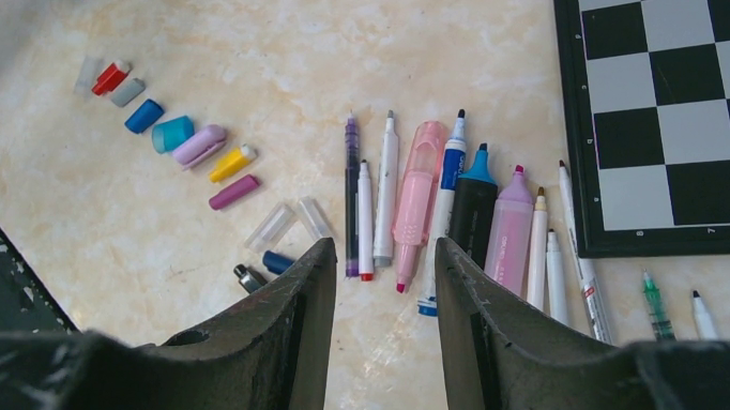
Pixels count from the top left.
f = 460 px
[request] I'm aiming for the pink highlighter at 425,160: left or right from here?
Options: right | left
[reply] right
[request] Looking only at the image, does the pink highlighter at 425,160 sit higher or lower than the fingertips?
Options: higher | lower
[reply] higher
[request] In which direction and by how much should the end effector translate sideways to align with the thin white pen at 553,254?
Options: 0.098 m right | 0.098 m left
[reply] 0.098 m right
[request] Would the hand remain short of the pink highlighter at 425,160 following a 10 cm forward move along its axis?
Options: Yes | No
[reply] Yes
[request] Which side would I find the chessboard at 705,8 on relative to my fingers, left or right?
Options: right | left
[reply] right
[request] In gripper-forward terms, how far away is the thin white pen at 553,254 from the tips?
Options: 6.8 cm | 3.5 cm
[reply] 6.8 cm
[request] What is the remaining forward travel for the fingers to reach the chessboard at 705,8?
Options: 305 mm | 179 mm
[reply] 179 mm
